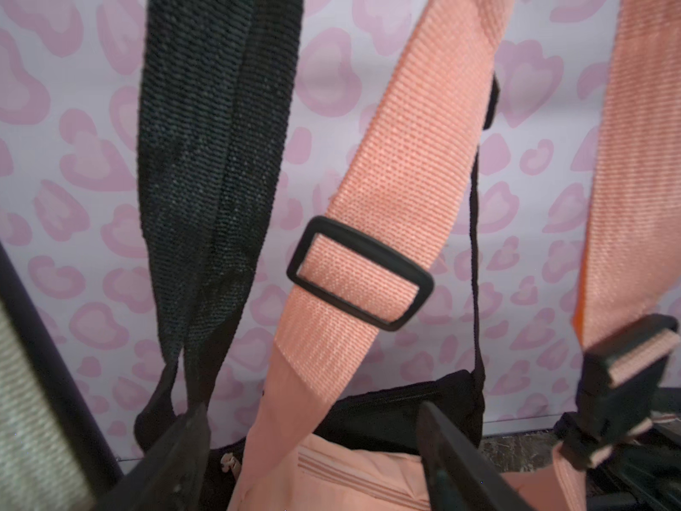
Input: Which one is more in the foreground, the spot at (x=482, y=226) or the spot at (x=429, y=194)?
Output: The spot at (x=429, y=194)
Input: Which one is more in the foreground, the spot at (x=509, y=236) or the spot at (x=33, y=98)?
Output: The spot at (x=33, y=98)
Input: Which one is more in the foreground, the spot at (x=562, y=357) or the spot at (x=431, y=446)?
Output: The spot at (x=431, y=446)
